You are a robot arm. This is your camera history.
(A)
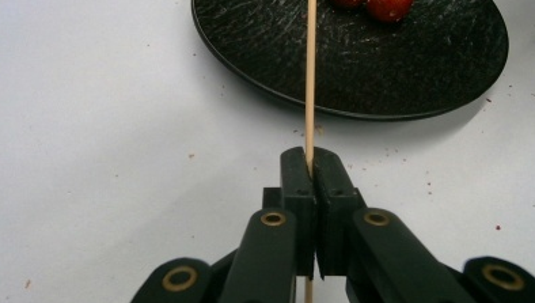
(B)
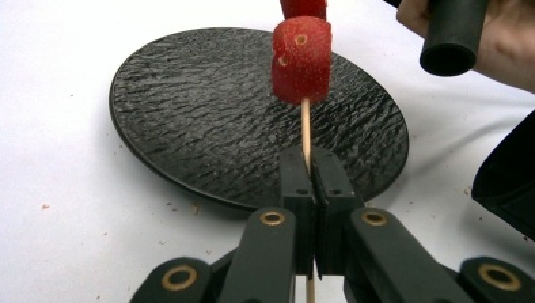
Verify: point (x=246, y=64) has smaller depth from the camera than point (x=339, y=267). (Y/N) N
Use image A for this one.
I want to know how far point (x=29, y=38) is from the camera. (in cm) Roughly 19.5 cm.
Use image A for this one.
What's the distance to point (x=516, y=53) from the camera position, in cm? Approximately 20.9 cm.
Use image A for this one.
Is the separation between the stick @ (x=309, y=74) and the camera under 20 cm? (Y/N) Y
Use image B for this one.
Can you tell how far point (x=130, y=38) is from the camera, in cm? Maybe 27.6 cm.
